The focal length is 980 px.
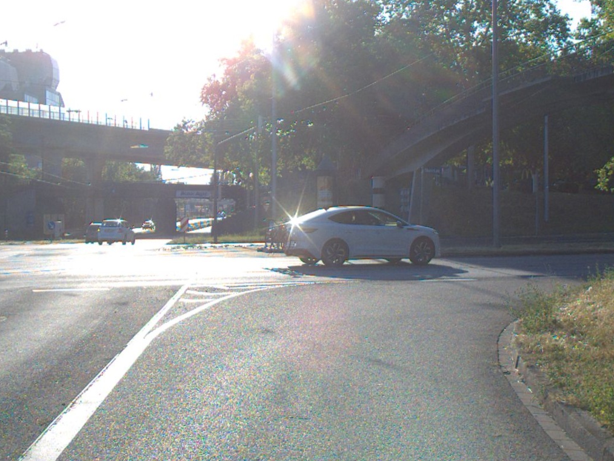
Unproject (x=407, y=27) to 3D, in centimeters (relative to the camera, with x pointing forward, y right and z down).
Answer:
(7325, 746, -1448)

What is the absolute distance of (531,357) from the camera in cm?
993

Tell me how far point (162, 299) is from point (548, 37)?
62.8 metres

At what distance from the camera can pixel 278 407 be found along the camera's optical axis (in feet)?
25.6

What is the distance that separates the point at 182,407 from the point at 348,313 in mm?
7431

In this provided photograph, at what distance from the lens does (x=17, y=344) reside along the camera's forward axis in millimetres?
11431

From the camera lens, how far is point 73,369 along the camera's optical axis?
9555 mm

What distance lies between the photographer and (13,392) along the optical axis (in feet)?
27.5

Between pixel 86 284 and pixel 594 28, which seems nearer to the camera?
pixel 86 284

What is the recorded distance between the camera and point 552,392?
8.20m

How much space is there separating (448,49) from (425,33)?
6580mm

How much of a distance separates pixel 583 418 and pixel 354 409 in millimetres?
1737

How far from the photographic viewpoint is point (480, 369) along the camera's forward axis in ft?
32.9

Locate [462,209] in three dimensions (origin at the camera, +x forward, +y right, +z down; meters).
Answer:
(75.06, 11.86, -1.52)

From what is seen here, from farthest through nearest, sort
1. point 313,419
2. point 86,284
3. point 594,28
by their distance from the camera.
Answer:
point 594,28 > point 86,284 > point 313,419

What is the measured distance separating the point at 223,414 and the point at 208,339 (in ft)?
14.1

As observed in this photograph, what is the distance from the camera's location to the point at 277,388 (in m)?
8.58

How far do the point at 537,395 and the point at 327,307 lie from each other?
25.0 ft

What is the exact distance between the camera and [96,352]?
10.8 m

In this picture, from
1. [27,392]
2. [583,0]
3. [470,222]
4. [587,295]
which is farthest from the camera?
[470,222]

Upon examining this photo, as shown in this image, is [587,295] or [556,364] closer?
[556,364]

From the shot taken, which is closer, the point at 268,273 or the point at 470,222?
the point at 268,273

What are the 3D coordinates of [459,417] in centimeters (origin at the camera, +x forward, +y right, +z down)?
(757, 117, 136)
